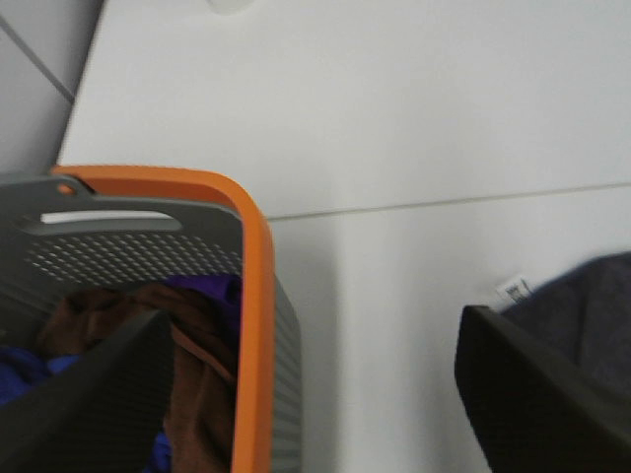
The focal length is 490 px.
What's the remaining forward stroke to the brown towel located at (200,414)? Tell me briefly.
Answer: About 14.3 centimetres.
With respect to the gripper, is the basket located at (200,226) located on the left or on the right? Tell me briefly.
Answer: Left for the basket.
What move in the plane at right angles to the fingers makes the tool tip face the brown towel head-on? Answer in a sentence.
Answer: Jog 6.9 centimetres left and 15.4 centimetres down.
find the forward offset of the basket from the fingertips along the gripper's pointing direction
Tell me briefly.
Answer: Still 18.9 centimetres.
